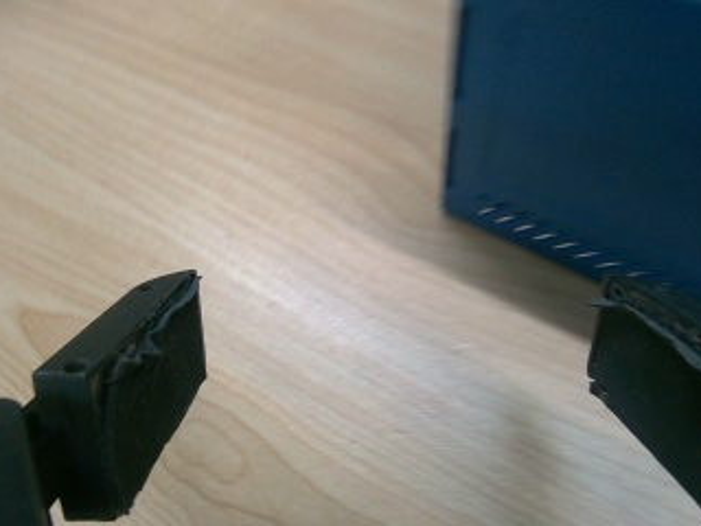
Guess how far the point at 246,472 is from the lens.
5.3 inches

Determine whether the point at 673,191 or the point at 557,288 is closer to the camera.
the point at 673,191

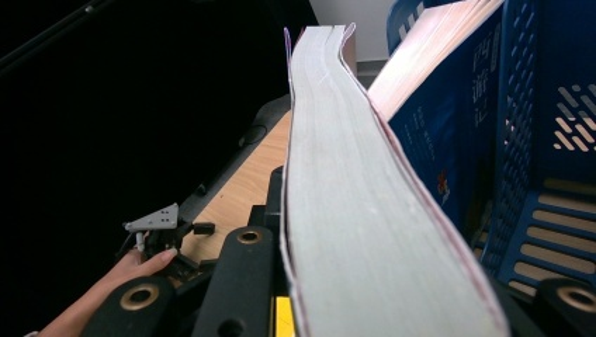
Guess how far the point at 412,25 is from the lens.
10.9 inches

Determine whether the point at 572,45 or the point at 404,122 is closer to the camera.
the point at 404,122

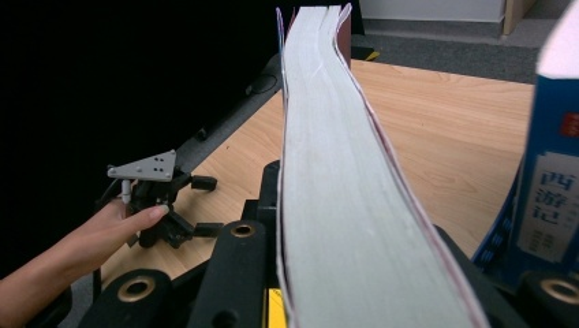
Guess how far the point at 90,253 is from the lens.
14.6 inches

Determine whether the point at 535,89 or the point at 197,160 is closer to the camera.
the point at 535,89

